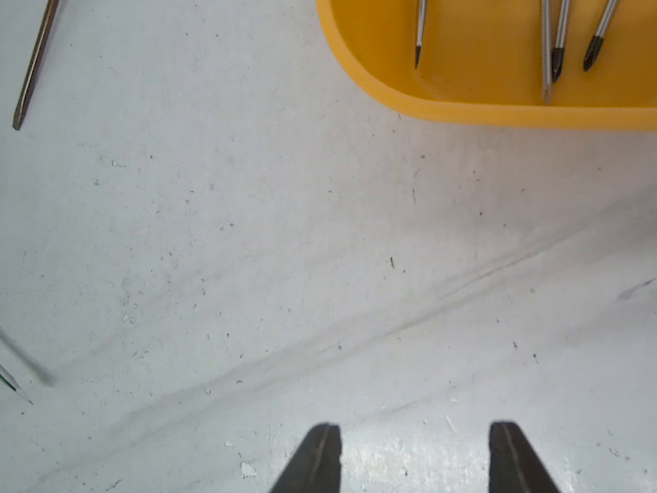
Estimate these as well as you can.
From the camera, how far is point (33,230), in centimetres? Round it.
Roughly 31 centimetres
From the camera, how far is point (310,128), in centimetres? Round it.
Roughly 22 centimetres
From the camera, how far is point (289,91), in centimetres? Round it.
Roughly 23 centimetres
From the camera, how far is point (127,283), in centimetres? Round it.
Roughly 28 centimetres
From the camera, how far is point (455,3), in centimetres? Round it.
Roughly 18 centimetres
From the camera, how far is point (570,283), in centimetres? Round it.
Roughly 17 centimetres
